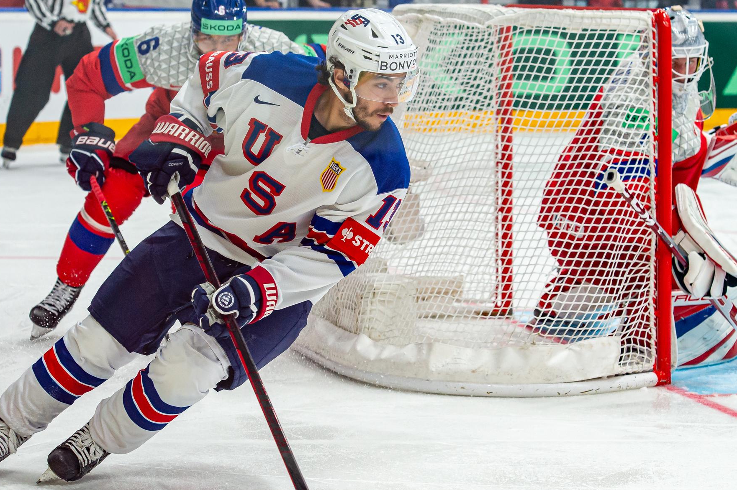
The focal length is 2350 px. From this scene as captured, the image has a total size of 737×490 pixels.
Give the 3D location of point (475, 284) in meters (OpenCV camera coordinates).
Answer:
(0.36, 0.14, 8.01)

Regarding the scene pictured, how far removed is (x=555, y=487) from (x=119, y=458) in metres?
1.06

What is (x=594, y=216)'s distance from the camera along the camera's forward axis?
7.09 m

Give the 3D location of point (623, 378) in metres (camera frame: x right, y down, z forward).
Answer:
(0.75, 0.39, 6.90)

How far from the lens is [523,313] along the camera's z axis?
843 cm

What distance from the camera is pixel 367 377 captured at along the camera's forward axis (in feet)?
23.0

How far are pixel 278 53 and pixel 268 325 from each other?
676 mm

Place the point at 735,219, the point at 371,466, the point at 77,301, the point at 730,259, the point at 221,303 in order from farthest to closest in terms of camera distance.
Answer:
the point at 735,219 > the point at 77,301 > the point at 730,259 > the point at 371,466 > the point at 221,303

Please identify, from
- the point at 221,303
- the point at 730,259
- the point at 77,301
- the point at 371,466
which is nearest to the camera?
the point at 221,303

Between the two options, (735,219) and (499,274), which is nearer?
(499,274)

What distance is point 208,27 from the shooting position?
24.5 ft

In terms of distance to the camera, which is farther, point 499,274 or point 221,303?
point 499,274

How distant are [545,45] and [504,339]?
3.12ft

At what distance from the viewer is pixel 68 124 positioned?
54.5 ft

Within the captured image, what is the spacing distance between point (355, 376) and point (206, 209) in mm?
1900

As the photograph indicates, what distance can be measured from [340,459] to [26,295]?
3.51 meters

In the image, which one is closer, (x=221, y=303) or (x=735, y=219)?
(x=221, y=303)

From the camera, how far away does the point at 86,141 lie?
693 centimetres

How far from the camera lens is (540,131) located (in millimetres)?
8258

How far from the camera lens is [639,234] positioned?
7.06 metres

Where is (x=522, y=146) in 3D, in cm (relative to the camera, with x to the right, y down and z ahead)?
(54, -34, 820)

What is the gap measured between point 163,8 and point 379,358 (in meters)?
11.5

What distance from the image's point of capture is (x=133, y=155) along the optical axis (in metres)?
5.21
